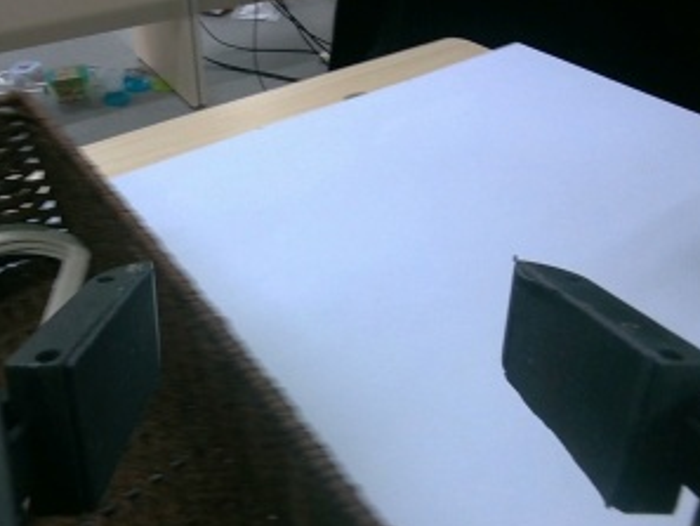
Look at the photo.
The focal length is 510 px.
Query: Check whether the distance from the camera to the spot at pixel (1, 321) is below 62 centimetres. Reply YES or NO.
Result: YES
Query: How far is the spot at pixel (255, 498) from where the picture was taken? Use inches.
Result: It's roughly 7.7 inches from the lens.
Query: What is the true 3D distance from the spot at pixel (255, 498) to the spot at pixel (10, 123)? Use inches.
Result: Around 9.3 inches.
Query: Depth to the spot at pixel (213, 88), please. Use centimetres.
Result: Estimated at 169.5 centimetres.
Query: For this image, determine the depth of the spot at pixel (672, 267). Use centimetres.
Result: Somewhere near 39.1 centimetres.
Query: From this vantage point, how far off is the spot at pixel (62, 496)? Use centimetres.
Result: About 6.5 centimetres.
